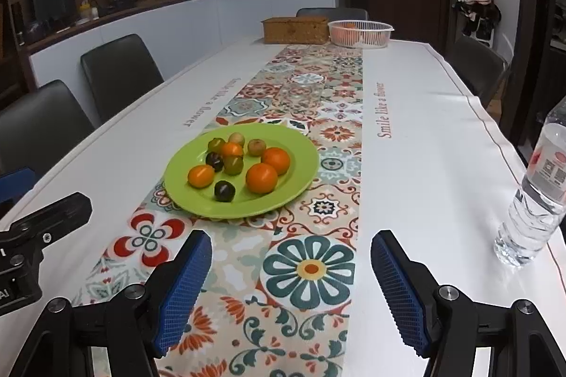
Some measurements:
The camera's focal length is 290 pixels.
closer one? the orange located at (x=262, y=178) / the white basket located at (x=348, y=34) -> the orange
The woven box located at (x=306, y=29) and the green plate located at (x=199, y=201): which one is nearer to the camera? -> the green plate
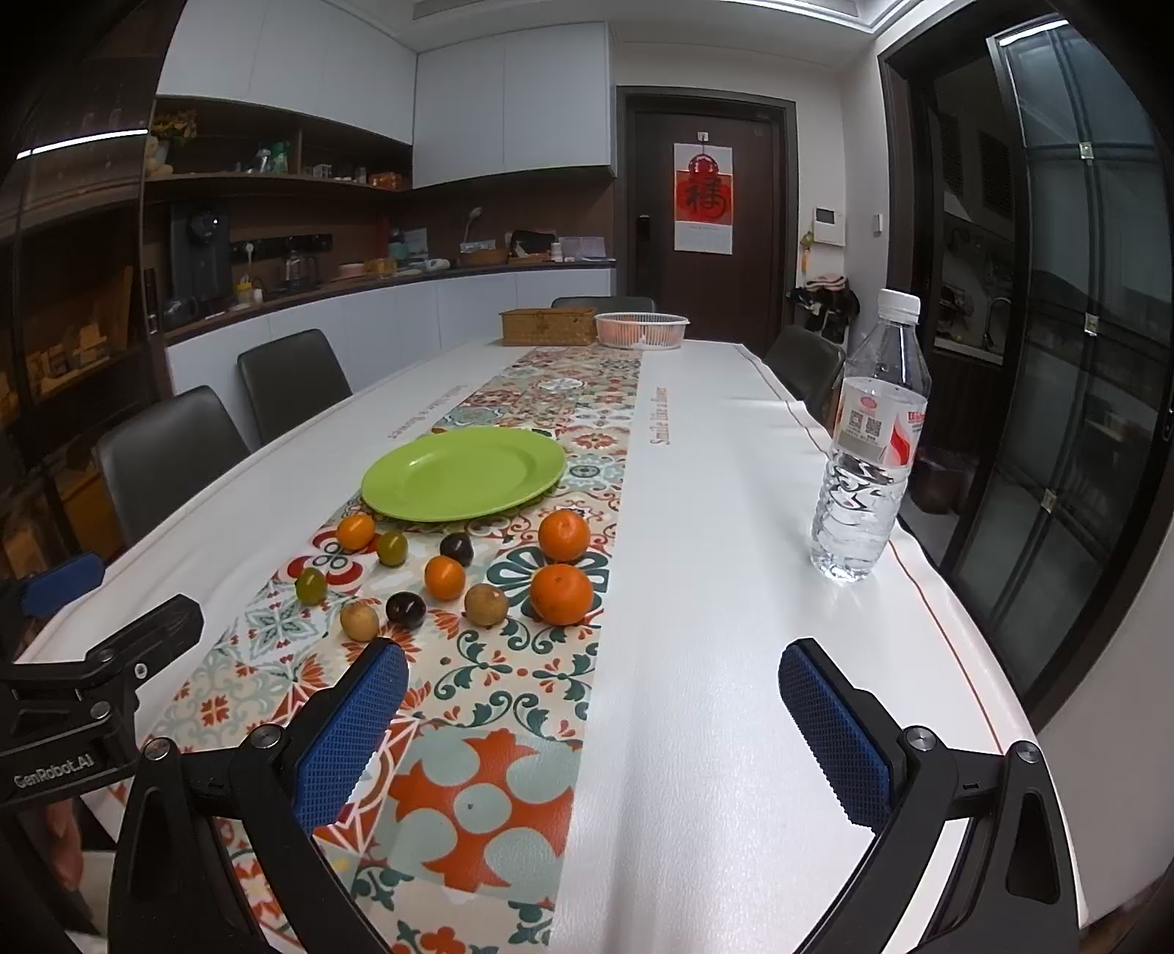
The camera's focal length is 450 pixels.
closer one? the green plate located at (x=470, y=472) / the smaller orange fruit located at (x=442, y=574) -> the smaller orange fruit
